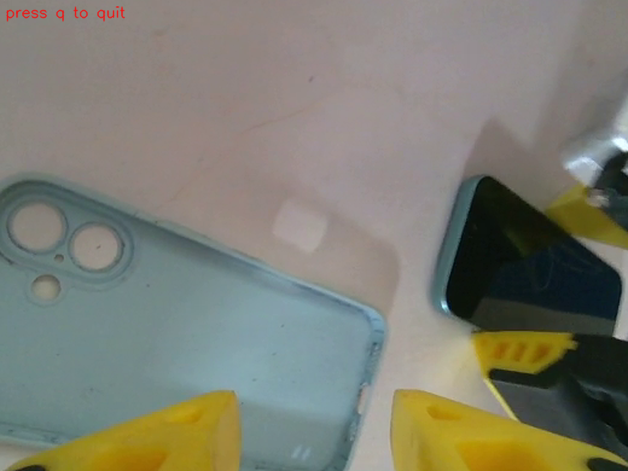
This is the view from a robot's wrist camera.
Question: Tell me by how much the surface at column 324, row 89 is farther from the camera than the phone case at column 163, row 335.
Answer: 3.6 cm

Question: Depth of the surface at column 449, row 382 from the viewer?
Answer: 22.6 cm

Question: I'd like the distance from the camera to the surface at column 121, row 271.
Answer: 15.5 cm

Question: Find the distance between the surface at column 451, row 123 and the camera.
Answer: 23.2 cm

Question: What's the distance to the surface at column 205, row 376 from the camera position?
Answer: 16.7 cm

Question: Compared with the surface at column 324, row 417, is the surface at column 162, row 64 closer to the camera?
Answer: yep

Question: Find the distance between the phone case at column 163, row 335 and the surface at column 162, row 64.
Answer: 9.3 cm

